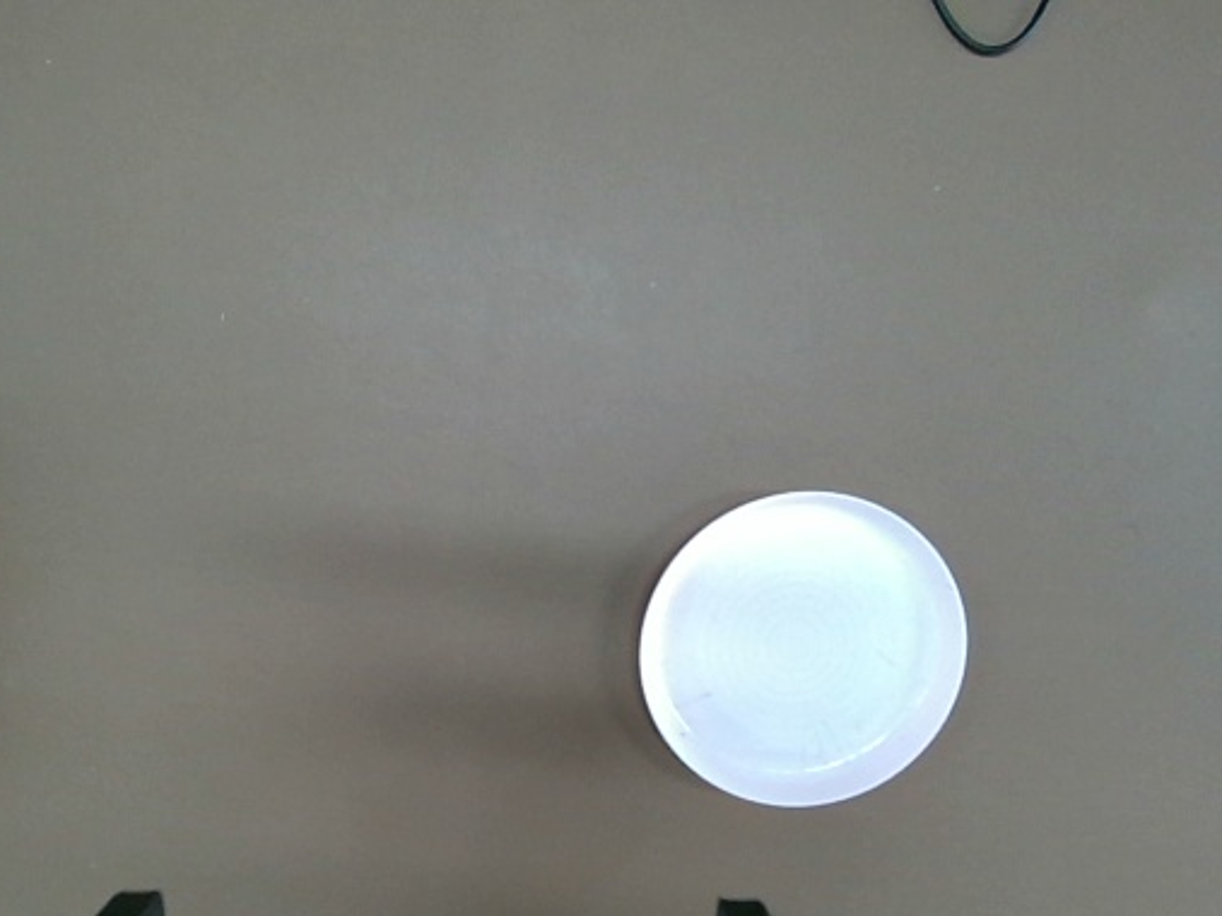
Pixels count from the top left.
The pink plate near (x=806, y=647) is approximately 186mm in width.
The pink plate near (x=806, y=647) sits 543mm from the camera.
